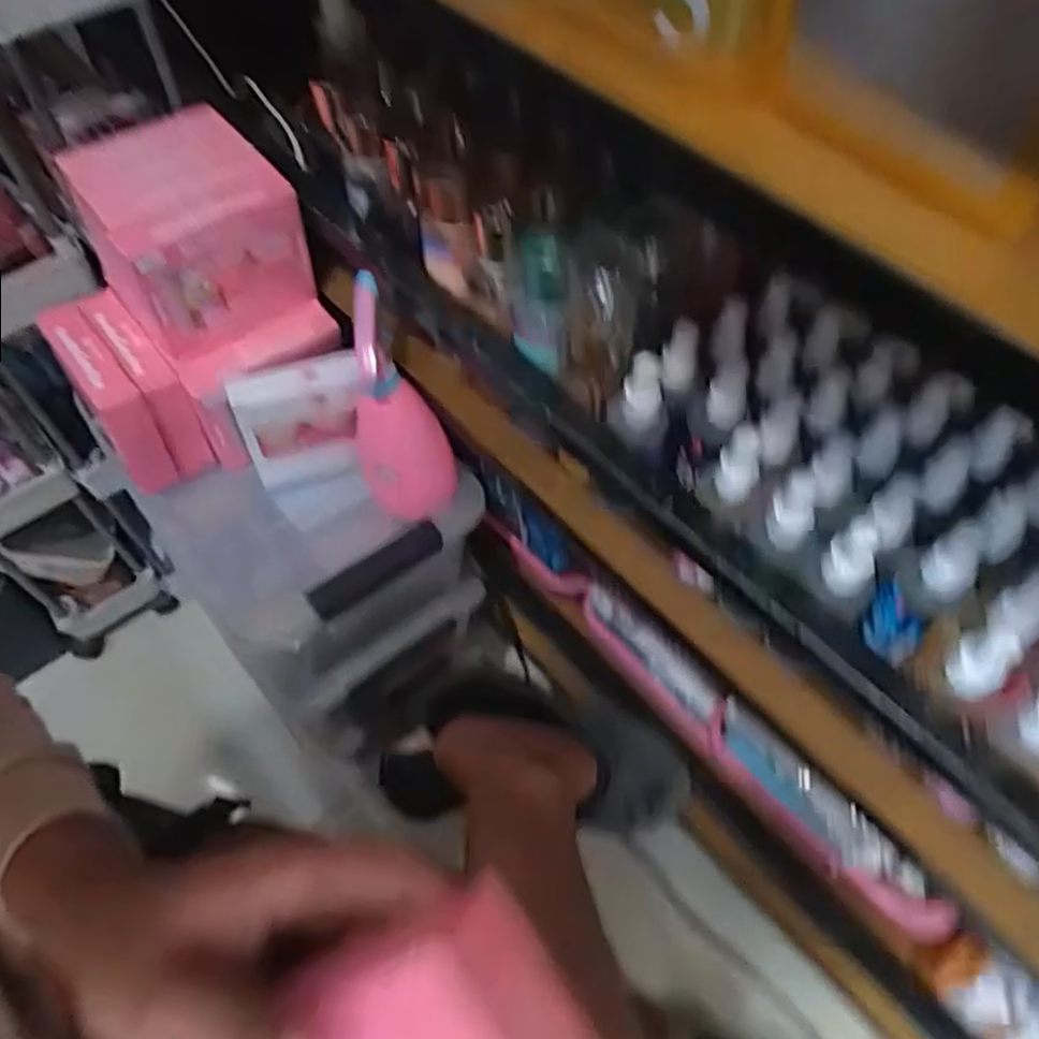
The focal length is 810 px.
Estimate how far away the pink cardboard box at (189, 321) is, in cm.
72.0
